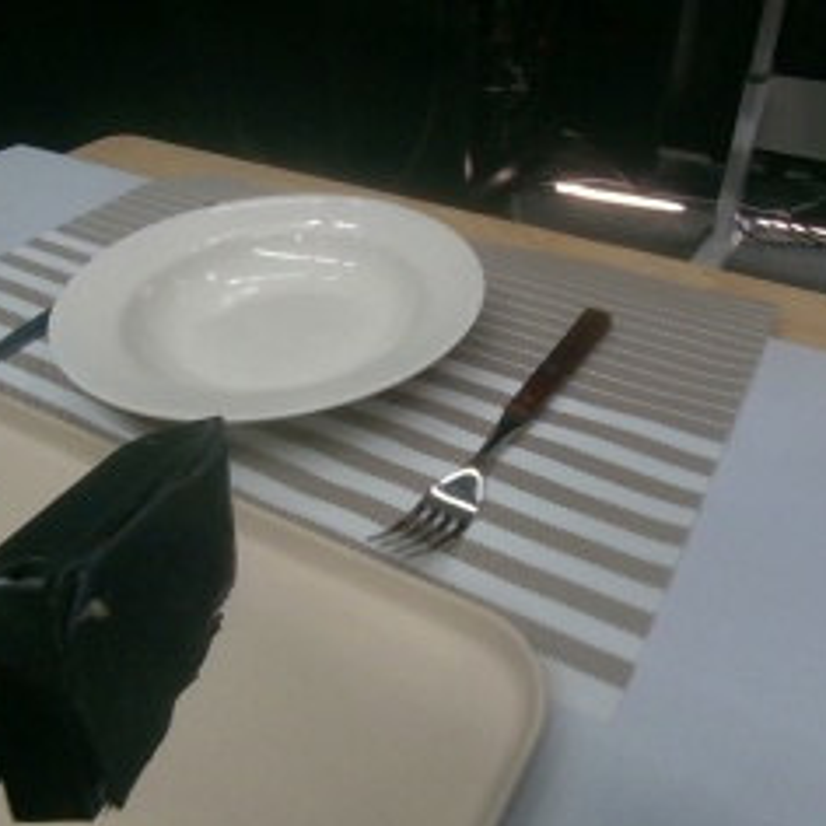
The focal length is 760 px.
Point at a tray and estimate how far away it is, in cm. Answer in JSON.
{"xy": [362, 708], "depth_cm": 24.7}
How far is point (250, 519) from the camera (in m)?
0.297
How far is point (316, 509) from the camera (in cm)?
31.6
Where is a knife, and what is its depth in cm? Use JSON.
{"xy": [22, 337], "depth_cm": 40.8}
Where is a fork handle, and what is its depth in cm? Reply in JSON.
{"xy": [558, 365], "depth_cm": 37.9}
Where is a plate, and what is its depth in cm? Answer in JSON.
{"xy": [271, 306], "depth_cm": 42.3}
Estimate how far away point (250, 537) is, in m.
0.298
